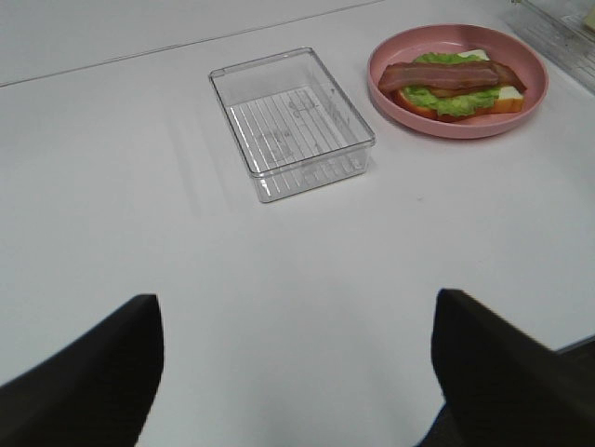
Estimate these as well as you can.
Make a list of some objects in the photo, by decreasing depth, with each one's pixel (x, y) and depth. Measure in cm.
1. pink plate: [406, 45], 62.3 cm
2. bacon strip: [470, 74], 53.6 cm
3. sandwich: [442, 87], 53.2 cm
4. bacon strip: [437, 92], 53.0 cm
5. green lettuce: [466, 104], 52.1 cm

